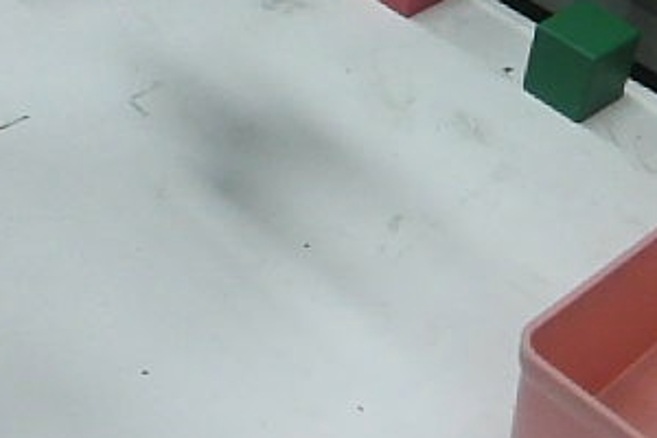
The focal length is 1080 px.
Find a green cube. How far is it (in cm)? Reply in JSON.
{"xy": [585, 44], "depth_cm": 66.1}
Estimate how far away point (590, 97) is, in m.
0.677
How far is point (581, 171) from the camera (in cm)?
65.7
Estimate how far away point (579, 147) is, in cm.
67.3
